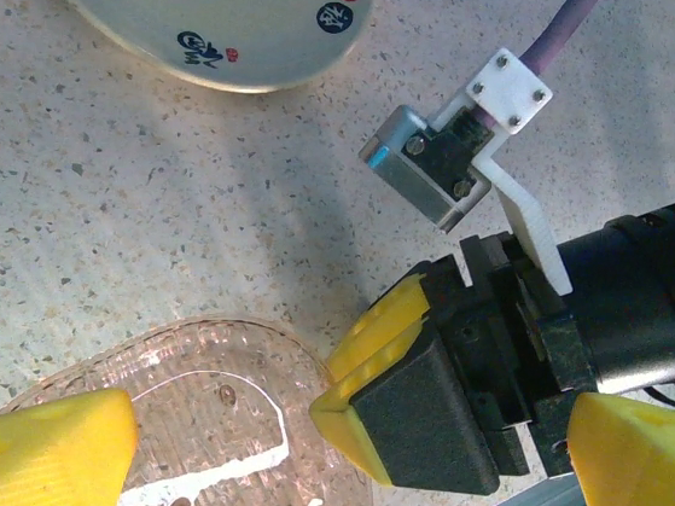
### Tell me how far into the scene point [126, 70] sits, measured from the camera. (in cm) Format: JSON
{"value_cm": 17.6}

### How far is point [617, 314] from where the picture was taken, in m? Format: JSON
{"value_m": 0.145}

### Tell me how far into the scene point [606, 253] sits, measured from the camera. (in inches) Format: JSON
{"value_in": 6.1}

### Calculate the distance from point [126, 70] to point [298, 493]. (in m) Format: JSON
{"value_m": 0.188}

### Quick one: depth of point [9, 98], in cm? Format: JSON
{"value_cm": 15.7}

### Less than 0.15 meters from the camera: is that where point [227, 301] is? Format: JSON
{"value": false}

